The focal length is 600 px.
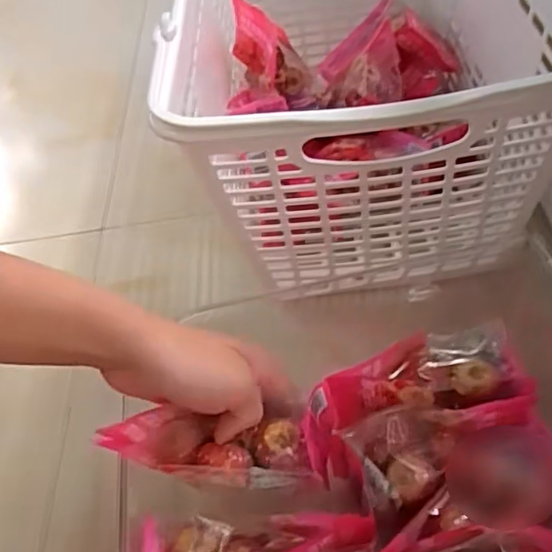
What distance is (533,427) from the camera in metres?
0.381

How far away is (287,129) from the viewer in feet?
1.185

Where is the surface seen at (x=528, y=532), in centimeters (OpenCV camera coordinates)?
(14.0, 14.0, 34.4)

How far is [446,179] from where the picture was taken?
422 millimetres

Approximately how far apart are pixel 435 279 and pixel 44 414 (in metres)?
0.361

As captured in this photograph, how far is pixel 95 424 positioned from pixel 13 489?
77 mm

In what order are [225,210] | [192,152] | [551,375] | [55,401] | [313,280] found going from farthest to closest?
[313,280] → [55,401] → [551,375] → [225,210] → [192,152]

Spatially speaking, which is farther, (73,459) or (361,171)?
(73,459)

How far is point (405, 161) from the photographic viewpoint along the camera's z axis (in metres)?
0.401

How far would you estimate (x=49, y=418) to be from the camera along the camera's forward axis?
544mm

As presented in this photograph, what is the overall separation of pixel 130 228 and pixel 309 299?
0.224m

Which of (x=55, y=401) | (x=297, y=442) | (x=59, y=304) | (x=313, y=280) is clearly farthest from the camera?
(x=313, y=280)

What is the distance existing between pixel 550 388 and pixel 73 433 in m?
0.397

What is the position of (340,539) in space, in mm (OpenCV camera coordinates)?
(37, 149, 360)

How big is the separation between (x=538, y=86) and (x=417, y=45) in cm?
30.9

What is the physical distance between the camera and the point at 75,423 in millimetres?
538

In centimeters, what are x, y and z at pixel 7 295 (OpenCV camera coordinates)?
(-12.8, 0.9, 29.5)

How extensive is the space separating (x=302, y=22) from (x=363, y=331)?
0.388 meters

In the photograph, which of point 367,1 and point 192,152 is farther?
point 367,1

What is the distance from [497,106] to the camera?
1.155 feet

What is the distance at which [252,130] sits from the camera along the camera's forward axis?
36.4cm

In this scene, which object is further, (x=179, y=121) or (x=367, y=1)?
(x=367, y=1)

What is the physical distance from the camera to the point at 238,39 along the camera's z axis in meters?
0.608
